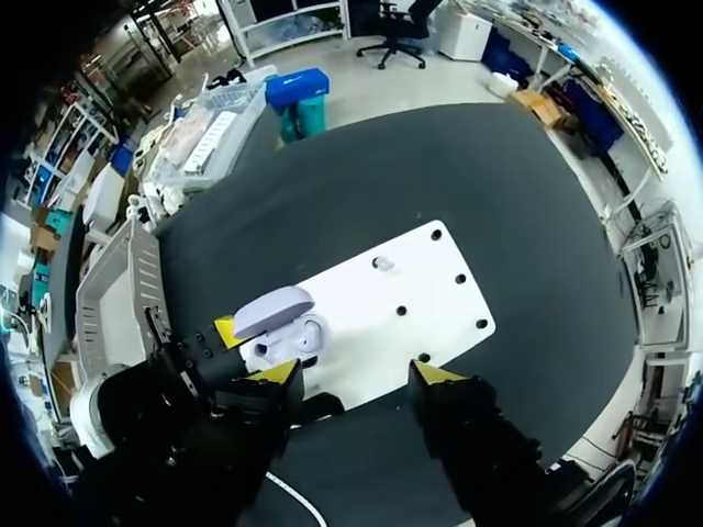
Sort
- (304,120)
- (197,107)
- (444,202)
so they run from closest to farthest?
(444,202) < (197,107) < (304,120)

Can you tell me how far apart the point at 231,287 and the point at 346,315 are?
0.164 metres

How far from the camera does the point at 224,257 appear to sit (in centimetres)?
29.3

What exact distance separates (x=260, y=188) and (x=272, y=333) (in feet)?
0.890

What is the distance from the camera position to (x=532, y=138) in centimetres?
31.1

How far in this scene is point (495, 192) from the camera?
0.288m

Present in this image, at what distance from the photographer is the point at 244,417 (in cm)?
6.2

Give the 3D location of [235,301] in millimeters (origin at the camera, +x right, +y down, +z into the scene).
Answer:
(-161, 34, 278)

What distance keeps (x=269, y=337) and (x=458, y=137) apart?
39.7 centimetres

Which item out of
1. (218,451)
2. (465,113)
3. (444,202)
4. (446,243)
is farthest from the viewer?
(465,113)

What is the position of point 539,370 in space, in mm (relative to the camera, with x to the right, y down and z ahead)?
(260, 135, 231)

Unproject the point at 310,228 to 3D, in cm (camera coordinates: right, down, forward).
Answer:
(-6.0, -6.1, 29.1)

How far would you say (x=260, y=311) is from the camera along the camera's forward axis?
0.351ft

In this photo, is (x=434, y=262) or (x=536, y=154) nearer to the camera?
(x=434, y=262)

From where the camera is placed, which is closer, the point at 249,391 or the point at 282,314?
the point at 249,391

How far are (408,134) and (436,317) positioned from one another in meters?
0.285

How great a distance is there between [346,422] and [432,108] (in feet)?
1.707

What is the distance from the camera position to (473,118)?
1.064ft

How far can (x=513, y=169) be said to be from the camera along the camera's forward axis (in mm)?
296

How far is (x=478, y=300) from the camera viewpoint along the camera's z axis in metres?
0.251

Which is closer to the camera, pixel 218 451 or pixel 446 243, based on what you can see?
pixel 218 451

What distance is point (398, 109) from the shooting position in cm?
128.5

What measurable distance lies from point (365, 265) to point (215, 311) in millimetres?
214
